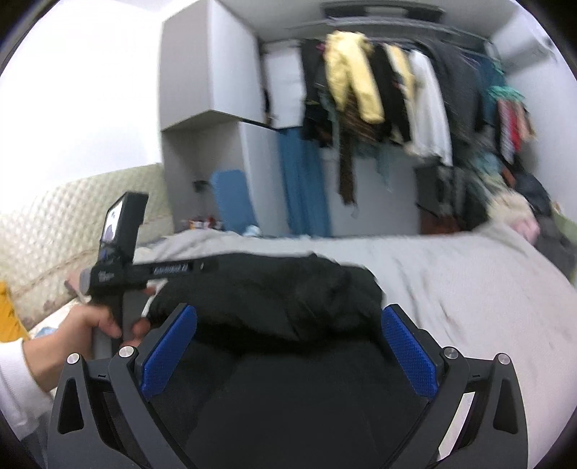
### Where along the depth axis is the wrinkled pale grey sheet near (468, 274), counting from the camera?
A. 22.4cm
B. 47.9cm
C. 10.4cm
B

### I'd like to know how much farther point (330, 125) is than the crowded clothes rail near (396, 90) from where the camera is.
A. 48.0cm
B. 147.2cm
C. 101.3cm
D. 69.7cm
D

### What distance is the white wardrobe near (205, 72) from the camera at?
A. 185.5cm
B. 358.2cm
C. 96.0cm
C

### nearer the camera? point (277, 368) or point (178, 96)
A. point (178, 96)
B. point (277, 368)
B

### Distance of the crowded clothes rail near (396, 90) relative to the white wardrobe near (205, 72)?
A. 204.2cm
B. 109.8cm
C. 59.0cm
B

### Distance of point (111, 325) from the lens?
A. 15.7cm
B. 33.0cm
A

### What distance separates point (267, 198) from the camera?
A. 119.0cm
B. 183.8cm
B

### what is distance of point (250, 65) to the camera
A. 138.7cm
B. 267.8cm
A

